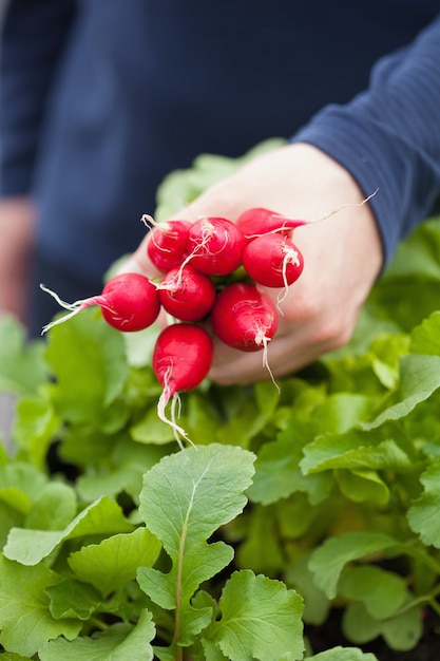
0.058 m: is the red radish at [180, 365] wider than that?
no
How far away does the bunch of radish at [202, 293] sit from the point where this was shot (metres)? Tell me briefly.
0.525 m or so.
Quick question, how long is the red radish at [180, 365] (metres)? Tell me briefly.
close to 0.056 m
